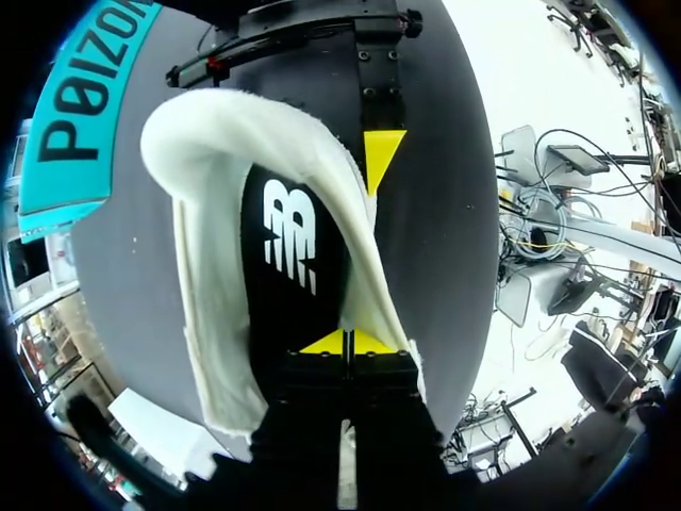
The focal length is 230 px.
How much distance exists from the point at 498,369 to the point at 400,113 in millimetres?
1626

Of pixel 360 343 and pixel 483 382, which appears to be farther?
pixel 483 382

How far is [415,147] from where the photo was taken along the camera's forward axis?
0.14 m

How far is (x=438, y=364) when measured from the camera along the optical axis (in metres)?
0.18

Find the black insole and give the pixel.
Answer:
(293,267)

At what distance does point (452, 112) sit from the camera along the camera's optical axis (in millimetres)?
131

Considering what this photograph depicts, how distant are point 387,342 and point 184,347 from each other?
0.762ft

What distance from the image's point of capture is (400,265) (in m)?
0.16

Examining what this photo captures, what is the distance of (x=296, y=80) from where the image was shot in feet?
0.43

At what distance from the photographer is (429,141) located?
0.450 feet

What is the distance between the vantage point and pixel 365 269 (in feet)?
0.29

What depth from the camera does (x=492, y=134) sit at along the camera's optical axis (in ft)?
2.28

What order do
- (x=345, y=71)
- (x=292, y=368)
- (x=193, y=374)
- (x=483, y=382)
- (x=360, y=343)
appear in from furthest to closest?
(x=483, y=382) > (x=193, y=374) > (x=345, y=71) > (x=360, y=343) > (x=292, y=368)

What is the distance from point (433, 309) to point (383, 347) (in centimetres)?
8.6

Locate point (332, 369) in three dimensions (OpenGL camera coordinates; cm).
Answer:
(-0.5, -4.5, -7.6)

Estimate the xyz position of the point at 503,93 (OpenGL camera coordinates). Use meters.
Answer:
(0.838, 0.832, -0.734)

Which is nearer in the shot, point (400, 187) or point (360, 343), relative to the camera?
point (360, 343)

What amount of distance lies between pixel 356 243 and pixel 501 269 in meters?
0.95
